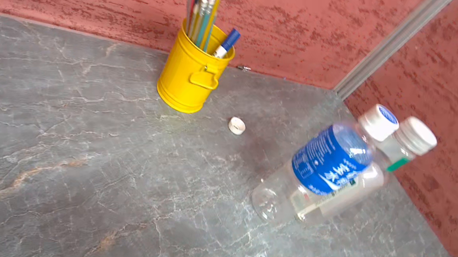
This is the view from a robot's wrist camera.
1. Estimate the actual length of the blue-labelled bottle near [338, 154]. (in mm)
211 millimetres
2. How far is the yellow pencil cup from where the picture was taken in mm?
407 millimetres
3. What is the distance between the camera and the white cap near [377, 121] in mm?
282 millimetres
